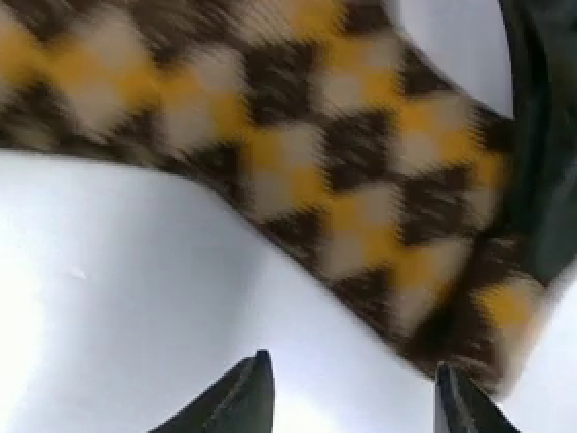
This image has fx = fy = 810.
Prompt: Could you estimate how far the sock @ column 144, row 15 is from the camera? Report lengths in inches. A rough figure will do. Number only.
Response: 9

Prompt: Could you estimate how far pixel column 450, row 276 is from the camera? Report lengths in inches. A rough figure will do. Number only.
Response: 9

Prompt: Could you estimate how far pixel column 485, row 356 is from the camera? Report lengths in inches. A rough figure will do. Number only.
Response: 9

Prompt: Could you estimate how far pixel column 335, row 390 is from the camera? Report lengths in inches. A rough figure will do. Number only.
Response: 10

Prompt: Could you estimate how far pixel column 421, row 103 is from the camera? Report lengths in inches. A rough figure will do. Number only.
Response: 10

